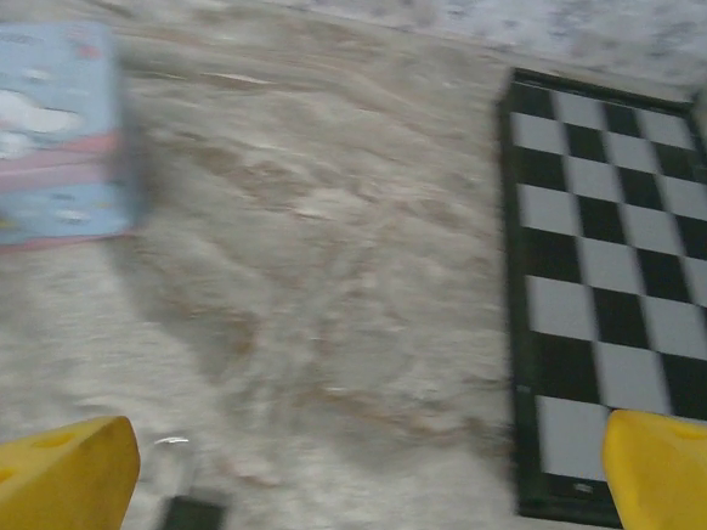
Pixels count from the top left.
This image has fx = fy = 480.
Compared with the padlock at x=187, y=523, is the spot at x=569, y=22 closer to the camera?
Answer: no
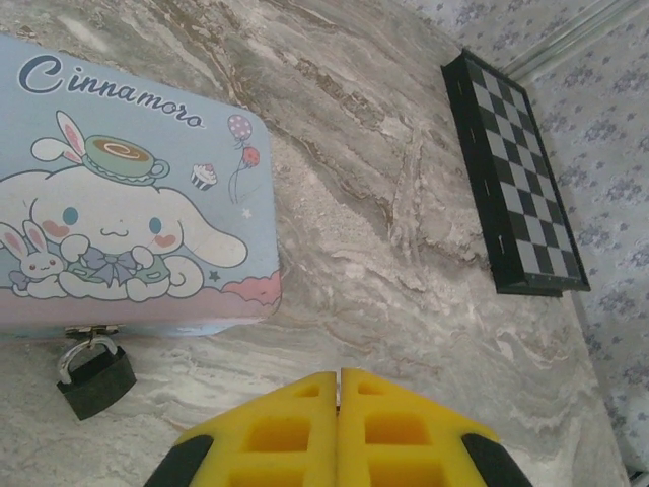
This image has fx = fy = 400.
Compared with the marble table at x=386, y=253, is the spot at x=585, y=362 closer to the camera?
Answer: no
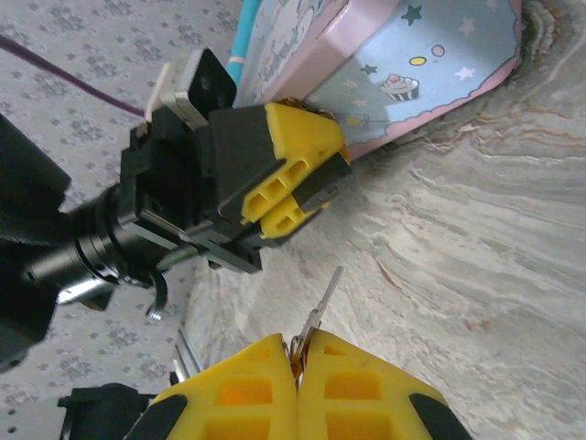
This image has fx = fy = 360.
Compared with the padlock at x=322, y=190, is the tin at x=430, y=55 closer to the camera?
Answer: yes
